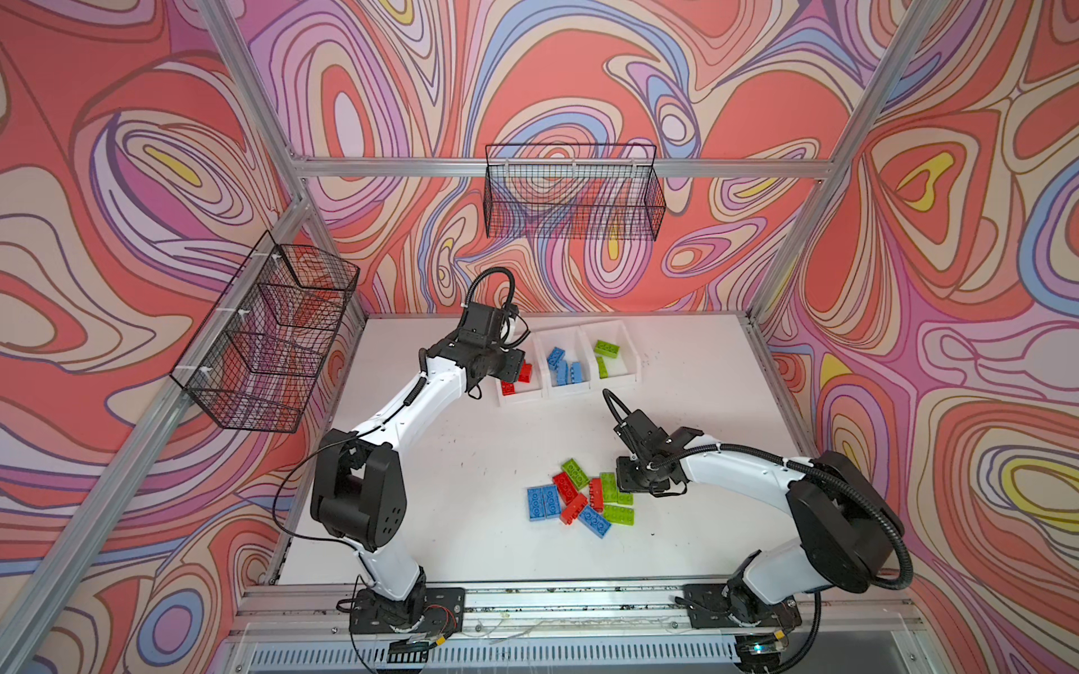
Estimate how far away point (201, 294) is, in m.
0.681
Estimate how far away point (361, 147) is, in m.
0.905
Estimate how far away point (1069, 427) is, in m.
0.524
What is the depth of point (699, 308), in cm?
129.0
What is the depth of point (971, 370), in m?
0.638
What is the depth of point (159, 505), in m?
0.604
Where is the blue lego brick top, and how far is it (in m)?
(555, 355), 1.106 m
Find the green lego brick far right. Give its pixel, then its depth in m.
(603, 348), 1.130 m
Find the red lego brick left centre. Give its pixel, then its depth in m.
(526, 369), 1.094 m
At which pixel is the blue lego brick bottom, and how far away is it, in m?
(594, 520), 0.838 m
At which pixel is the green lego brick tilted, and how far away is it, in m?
(579, 479), 0.894 m
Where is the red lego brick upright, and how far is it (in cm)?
(595, 492), 86.5 cm
